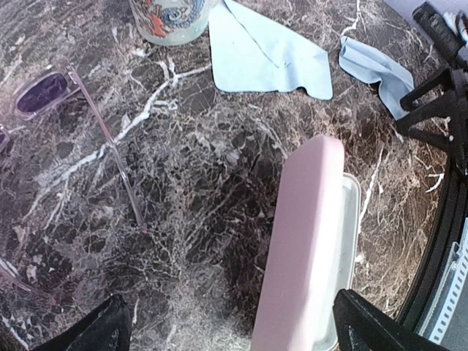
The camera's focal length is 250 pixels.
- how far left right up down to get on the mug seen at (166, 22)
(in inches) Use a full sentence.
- The gripper is lined up with the mug seen at (166, 22) once it moves 2.2 inches to the left and 5.2 inches up.
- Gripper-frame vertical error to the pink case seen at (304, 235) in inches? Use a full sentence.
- In the end effector's frame, the pink case seen at (304, 235)'s up/down displacement from the approach line is 0.3 inches up.
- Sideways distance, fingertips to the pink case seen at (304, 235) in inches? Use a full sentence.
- I need to move sideways to line up with the pink case seen at (304, 235), and the move is 1.5 inches to the right.
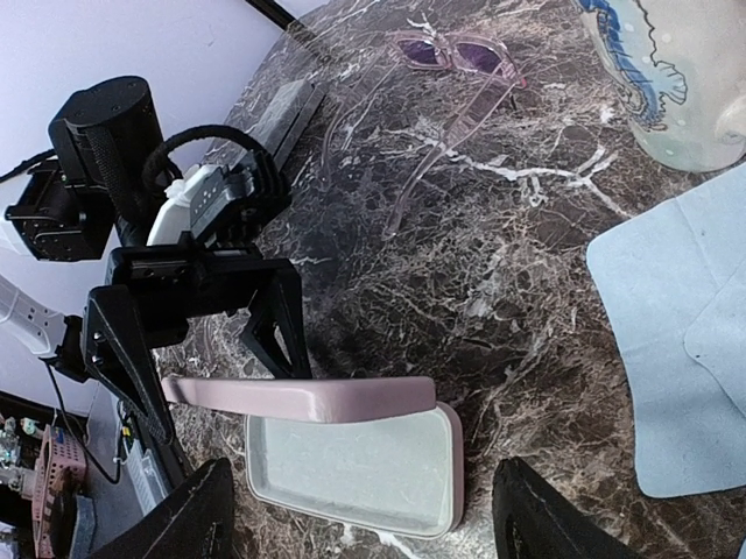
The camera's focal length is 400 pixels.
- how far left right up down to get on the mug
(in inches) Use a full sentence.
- The gripper is lined up with the mug once it moves 4.1 inches to the right and 4.6 inches up.
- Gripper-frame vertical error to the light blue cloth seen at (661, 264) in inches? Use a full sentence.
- In the end effector's frame, the light blue cloth seen at (661, 264)'s up/down displacement from the approach line is 1.2 inches up.
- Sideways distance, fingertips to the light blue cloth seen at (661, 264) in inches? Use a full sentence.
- I need to move sideways to line up with the light blue cloth seen at (661, 264), and the move is 5.3 inches to the right.
